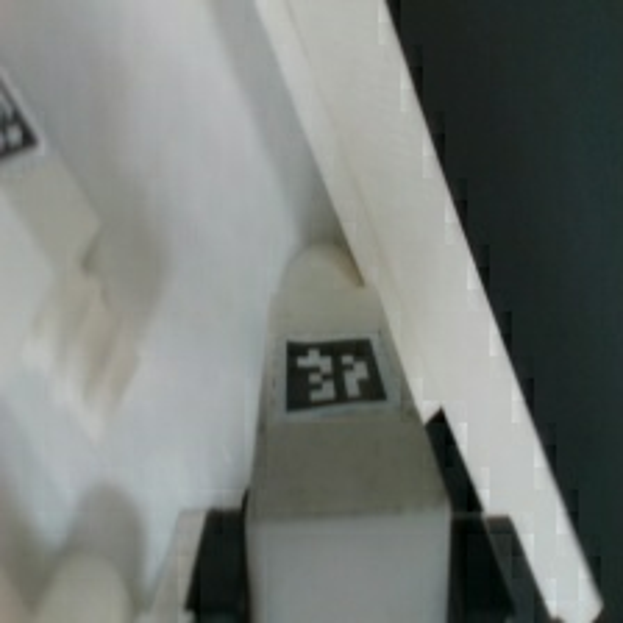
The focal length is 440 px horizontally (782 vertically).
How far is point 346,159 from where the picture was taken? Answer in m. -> 0.117 m
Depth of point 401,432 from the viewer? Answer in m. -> 0.074 m
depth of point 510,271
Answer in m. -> 0.154 m
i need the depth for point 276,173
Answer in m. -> 0.144 m
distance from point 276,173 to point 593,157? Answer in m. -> 0.105 m
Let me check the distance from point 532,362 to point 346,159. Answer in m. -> 0.090 m
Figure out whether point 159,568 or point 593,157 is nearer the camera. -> Point 593,157
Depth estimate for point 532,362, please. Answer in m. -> 0.161 m
